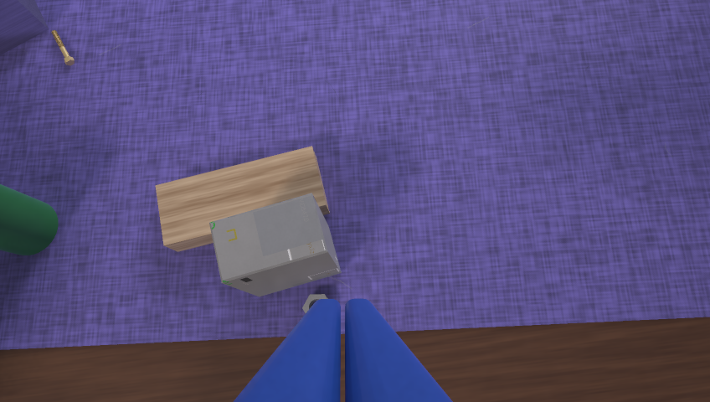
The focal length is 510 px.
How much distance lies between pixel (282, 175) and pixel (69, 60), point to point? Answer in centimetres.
roughly 15.4 centimeters
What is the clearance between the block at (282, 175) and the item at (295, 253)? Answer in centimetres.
roughly 0.7 centimeters
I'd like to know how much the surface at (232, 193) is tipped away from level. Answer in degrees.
roughly 0°
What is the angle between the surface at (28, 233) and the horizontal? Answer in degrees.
roughly 90°
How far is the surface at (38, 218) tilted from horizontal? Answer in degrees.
roughly 90°
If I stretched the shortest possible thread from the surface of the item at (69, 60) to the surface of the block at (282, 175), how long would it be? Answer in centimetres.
roughly 10.6 centimeters
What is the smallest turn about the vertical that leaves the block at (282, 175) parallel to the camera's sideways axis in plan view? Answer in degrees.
roughly 14°
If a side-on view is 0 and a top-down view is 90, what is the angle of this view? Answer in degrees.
roughly 74°
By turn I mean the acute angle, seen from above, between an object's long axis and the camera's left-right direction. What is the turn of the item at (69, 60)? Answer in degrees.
roughly 58°
